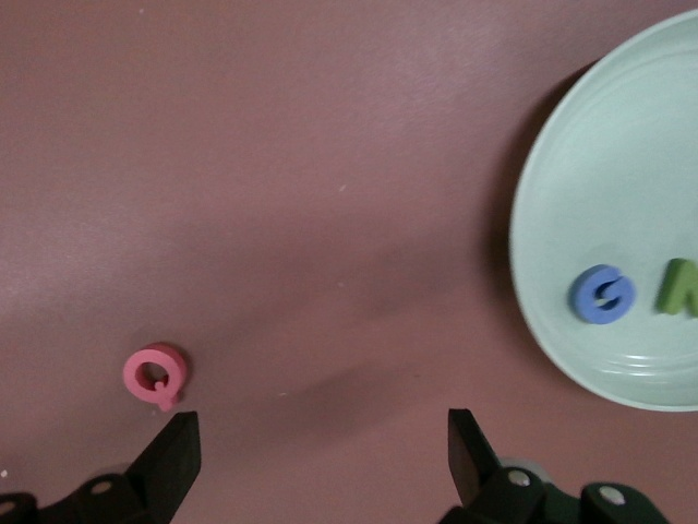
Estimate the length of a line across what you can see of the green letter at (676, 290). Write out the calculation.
Real size ≈ 3.0 cm
Edges: (676, 259), (676, 313)
Size in pixels = 313 − 259 = 54 px
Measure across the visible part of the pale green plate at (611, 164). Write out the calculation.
Real size ≈ 16.5 cm
Edges: (603, 59), (603, 396)
Size in pixels = 396 − 59 = 337 px
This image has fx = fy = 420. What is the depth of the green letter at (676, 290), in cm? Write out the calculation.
Depth = focal length × real size ÷ size in pixels = 420 × 3.0 ÷ 54 = 23.3 cm
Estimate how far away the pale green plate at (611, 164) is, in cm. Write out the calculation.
Depth = focal length × real size ÷ size in pixels = 420 × 16.5 ÷ 337 = 20.6 cm
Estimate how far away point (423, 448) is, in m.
0.257
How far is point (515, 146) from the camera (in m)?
0.220
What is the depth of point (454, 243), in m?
0.230
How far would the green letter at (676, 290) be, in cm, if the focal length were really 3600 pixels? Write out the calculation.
Depth = focal length × real size ÷ size in pixels = 3600 × 3.0 ÷ 54 = 200.0 cm
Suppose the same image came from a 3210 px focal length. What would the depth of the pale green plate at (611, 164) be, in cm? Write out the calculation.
Depth = focal length × real size ÷ size in pixels = 3210 × 16.5 ÷ 337 = 157.2 cm
